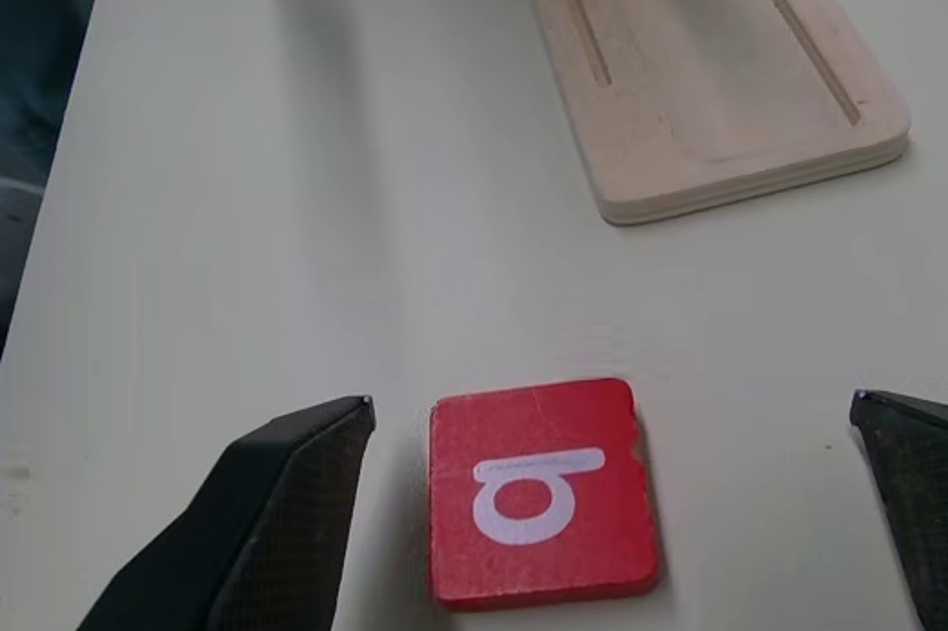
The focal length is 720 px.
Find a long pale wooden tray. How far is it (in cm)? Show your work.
Pixel: (721, 82)
Opposite edges: (557, 74), (838, 6)
Size in the image = sqrt((838 - 557)**2 + (74 - 6)**2) = 289 px
Physical size ~ 6.4 cm
Distance from the camera = focal length * physical size / size in the image = 720 * 6.4 / 289 = 15.9 cm
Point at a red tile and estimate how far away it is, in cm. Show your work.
Pixel: (543, 519)
Opposite edges: (430, 505), (647, 484)
Size in the image = sqrt((647 - 430)**2 + (505 - 484)**2) = 218 px
Physical size ~ 3.0 cm
Distance from the camera = focal length * physical size / size in the image = 720 * 3.0 / 218 = 9.9 cm
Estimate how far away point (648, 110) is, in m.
0.151
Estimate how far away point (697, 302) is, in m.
0.129
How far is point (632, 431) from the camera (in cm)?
10.3
